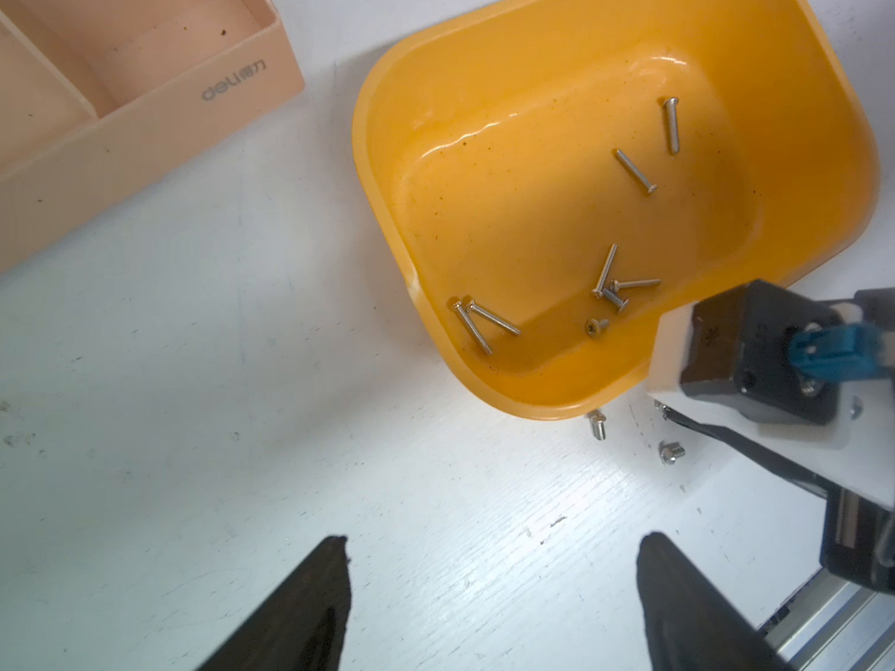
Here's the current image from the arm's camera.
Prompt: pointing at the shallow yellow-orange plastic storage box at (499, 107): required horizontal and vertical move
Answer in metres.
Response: Right by 0.000 m, then up by 0.088 m.

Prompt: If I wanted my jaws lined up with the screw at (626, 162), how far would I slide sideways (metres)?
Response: Right by 0.079 m.

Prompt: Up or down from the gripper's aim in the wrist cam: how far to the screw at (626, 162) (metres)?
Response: Up by 0.060 m.

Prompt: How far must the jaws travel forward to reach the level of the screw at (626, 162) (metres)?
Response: 0.201 m.

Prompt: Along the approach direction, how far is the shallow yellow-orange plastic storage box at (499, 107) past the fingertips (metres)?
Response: 0.199 m.

